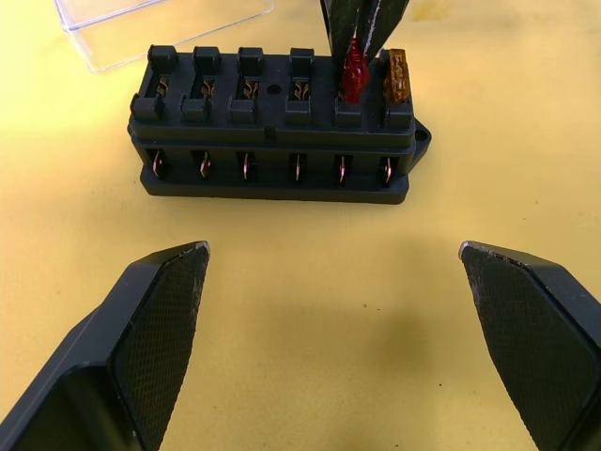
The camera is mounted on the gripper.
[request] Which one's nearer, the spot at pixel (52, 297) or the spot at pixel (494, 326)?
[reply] spot at pixel (494, 326)
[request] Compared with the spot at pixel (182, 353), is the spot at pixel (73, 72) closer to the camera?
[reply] no
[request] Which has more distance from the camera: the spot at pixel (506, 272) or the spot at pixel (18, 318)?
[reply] spot at pixel (18, 318)
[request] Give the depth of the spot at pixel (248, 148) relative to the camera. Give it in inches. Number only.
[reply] 4.4
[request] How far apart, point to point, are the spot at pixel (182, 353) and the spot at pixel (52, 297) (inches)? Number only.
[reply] 2.4
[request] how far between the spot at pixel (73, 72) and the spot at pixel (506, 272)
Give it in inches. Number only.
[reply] 7.1
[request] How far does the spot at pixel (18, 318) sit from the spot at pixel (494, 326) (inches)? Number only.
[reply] 5.2
